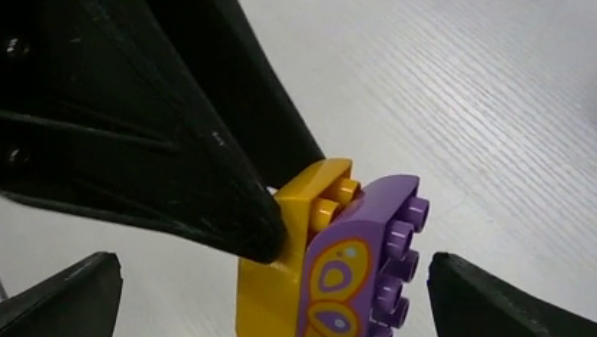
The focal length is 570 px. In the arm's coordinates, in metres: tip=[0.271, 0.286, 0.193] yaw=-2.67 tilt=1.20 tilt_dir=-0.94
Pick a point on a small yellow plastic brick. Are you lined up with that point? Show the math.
Small yellow plastic brick: pixel (268, 317)
Going straight down, the gripper lands at: (271, 264)
Error right in the picture ≈ -0.004 m
Error up in the picture ≈ -0.012 m
Picture right, in the arm's axes = (cos(yaw), sin(yaw)) = (cos(-2.67), sin(-2.67)) = (-0.891, -0.454)
Picture up, in the arm's axes = (-sin(yaw), cos(yaw)) = (0.454, -0.891)
Move = error right × picture right + error up × picture up = -0.004 × (-0.891, -0.454) + (-0.012) × (0.454, -0.891) = (-0.002, 0.013) m
Target = tip + move = (0.271, 0.286) + (-0.002, 0.013) = (0.269, 0.299) m
Length of the move = √((-0.002)² + 0.013²) = 0.013 m
Lined up (within 0.02 m)? 0.013 < 0.02, so yes
